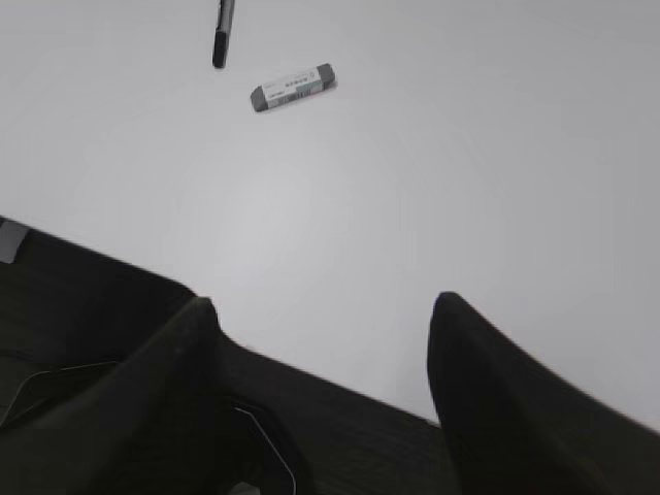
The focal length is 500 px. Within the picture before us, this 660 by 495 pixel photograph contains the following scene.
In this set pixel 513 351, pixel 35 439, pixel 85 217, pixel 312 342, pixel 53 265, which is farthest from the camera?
pixel 53 265

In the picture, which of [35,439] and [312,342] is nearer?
[35,439]

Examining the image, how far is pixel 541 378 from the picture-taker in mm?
83

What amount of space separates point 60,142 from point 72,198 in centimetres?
4.7

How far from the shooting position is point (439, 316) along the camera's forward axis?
0.361 ft

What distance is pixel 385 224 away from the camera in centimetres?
34.9

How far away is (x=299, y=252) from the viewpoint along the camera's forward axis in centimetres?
34.5

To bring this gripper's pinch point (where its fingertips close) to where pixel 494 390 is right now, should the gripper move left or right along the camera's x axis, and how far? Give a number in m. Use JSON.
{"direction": "right", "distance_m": 0.027}

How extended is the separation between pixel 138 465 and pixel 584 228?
0.34 meters

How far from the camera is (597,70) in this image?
383mm

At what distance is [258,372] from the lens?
102.9 cm

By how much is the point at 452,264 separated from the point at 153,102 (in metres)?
0.25

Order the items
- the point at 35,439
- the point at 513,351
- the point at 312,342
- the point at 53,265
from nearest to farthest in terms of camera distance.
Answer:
the point at 35,439 → the point at 513,351 → the point at 312,342 → the point at 53,265

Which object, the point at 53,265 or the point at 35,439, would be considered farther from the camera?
the point at 53,265

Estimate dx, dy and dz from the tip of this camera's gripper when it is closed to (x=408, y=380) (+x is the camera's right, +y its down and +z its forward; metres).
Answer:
(0.049, 0.070, 0.197)

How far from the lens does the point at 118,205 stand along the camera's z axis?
359 millimetres

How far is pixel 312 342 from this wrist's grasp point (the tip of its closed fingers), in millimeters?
211

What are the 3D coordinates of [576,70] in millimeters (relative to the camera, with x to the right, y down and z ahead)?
(184, -118, 383)

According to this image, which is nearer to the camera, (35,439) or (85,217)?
(35,439)

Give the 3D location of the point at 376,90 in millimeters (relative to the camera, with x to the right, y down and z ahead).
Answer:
(34, -104, 383)

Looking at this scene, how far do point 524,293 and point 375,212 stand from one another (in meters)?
0.11

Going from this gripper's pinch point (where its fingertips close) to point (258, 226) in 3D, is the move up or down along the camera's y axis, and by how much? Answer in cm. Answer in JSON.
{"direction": "up", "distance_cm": 2.6}

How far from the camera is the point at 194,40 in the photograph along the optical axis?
15.80 inches

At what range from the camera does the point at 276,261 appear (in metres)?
0.34

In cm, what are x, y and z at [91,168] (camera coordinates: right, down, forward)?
(-17.4, -4.3, 36.8)

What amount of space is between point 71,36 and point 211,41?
11.3cm

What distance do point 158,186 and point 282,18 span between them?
0.17m
